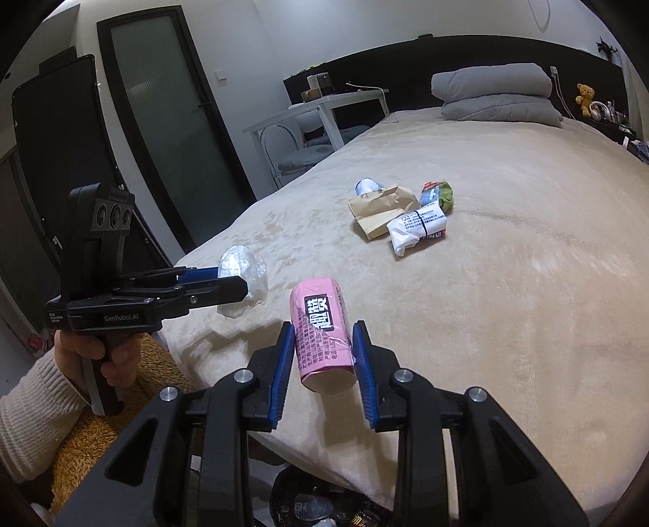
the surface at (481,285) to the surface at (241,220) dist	48.9 centimetres
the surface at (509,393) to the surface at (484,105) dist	126.5 centimetres
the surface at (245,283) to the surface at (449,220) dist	26.5 centimetres
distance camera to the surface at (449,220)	29.3 centimetres
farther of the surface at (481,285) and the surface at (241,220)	The surface at (241,220)
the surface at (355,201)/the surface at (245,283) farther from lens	The surface at (355,201)
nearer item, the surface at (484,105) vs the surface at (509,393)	The surface at (509,393)
